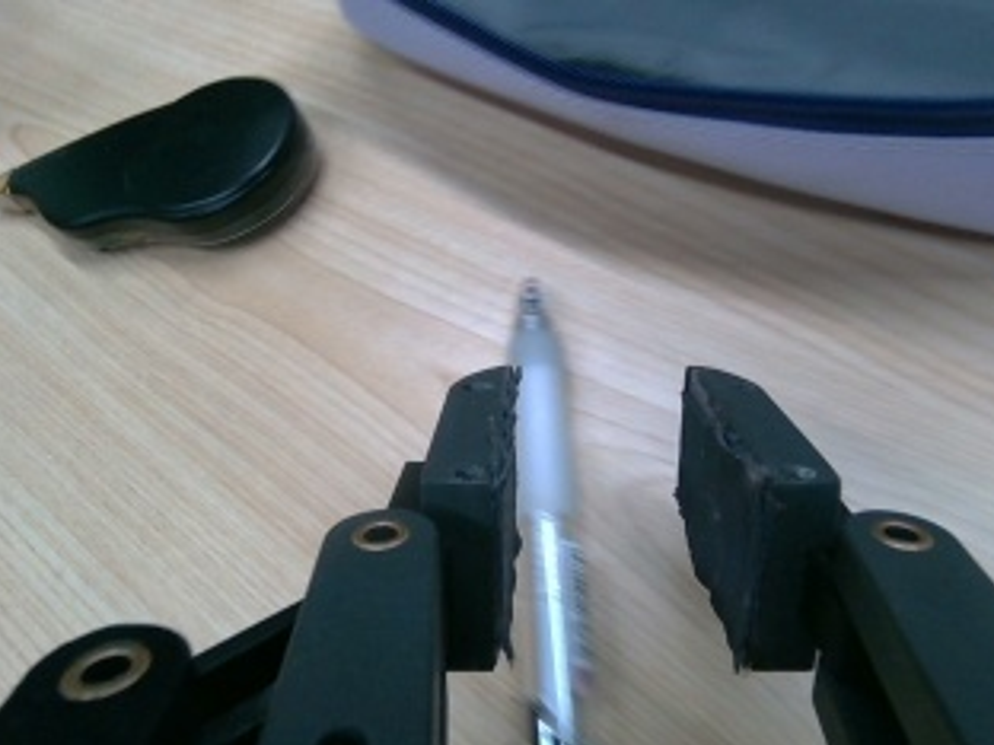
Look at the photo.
Where in the image can you see the table? (Use "absent" if it's out of view.) Answer: [109, 444]
Okay, and how long is the small black case? (Use "absent" if it's out of view.) Answer: 67 millimeters
Locate a pen with one point. (Use "absent" if it's out of view.) Answer: [552, 479]
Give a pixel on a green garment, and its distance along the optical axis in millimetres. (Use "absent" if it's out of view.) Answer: absent
